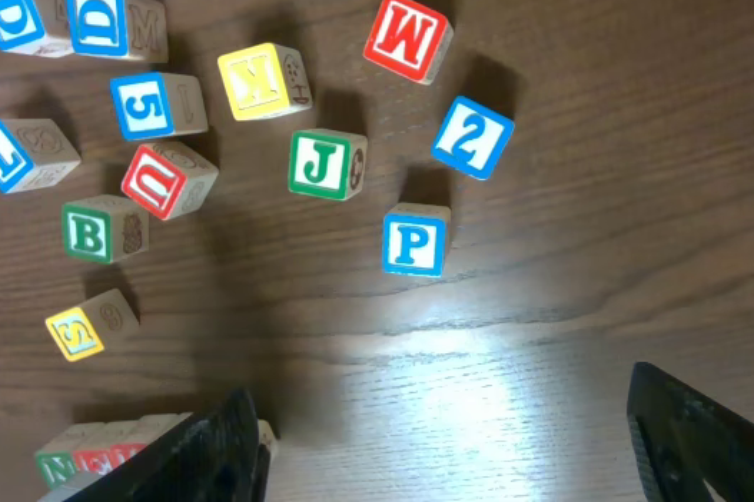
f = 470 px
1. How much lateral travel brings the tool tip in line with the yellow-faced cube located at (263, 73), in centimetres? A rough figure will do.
left: 8 cm
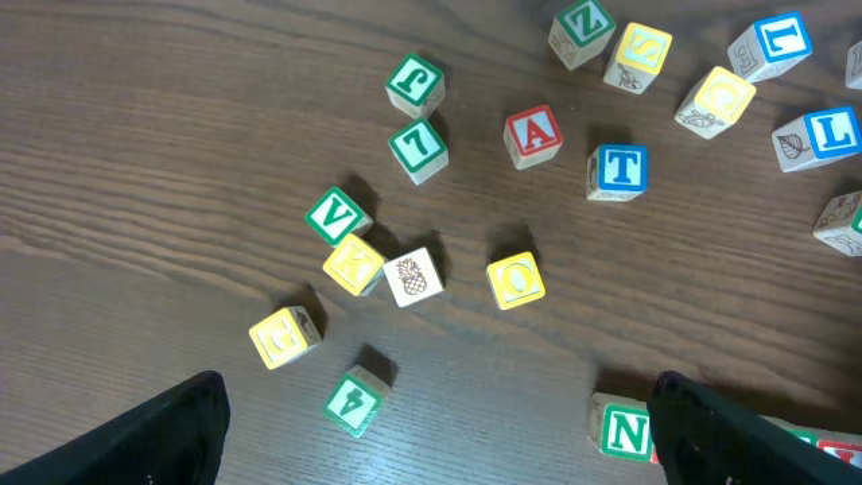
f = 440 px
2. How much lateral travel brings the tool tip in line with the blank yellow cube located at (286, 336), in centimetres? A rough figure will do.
left: 9 cm
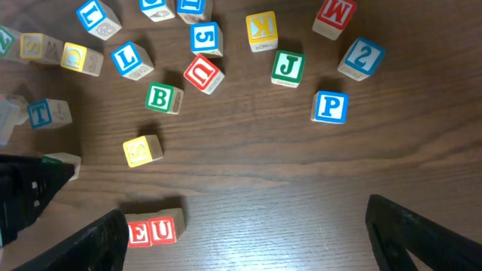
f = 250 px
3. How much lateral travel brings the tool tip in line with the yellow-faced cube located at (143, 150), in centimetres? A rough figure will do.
left: 11 cm
